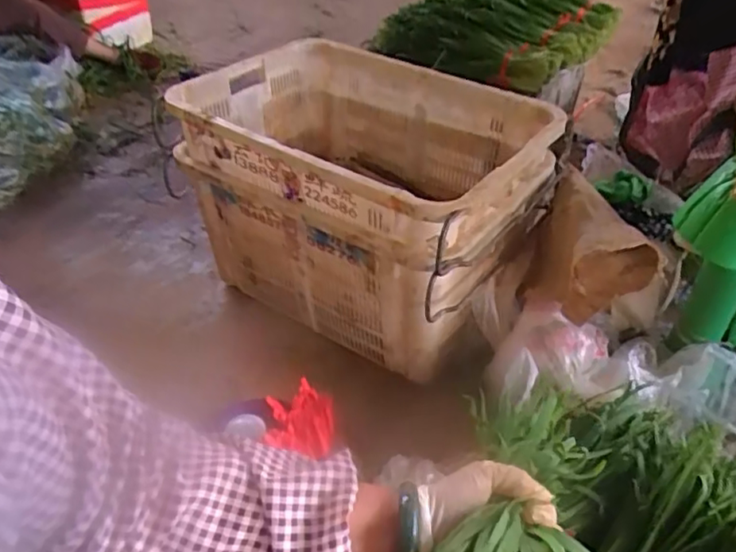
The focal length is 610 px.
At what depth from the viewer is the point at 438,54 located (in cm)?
134.6

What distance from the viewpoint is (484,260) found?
1.03m

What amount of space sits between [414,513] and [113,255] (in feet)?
4.54

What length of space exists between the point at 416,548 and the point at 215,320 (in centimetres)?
100.4

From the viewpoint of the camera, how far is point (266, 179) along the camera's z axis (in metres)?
1.09

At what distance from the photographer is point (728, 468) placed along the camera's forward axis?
2.572 ft

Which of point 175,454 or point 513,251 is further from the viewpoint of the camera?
point 513,251

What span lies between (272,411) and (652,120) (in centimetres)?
110.6

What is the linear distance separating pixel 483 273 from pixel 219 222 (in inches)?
22.55

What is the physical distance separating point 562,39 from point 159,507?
144.3 cm

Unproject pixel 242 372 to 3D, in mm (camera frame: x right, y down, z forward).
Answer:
(-261, 202, 1276)

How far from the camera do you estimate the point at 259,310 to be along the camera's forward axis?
1.35m

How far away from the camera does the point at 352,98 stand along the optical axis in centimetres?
135.5

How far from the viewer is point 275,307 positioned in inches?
52.27

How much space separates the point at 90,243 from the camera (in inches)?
64.29

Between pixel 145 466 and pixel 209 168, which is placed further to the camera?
pixel 209 168

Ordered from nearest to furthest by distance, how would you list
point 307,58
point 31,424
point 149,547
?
point 31,424 < point 149,547 < point 307,58

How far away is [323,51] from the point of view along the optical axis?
128.9cm

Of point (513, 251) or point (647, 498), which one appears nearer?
point (647, 498)

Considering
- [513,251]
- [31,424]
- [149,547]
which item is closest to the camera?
[31,424]

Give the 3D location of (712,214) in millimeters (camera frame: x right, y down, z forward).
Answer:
(542, -96, 965)

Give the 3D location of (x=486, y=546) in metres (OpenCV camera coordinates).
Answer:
(0.078, 0.178, 0.401)

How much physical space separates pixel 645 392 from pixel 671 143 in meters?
0.65
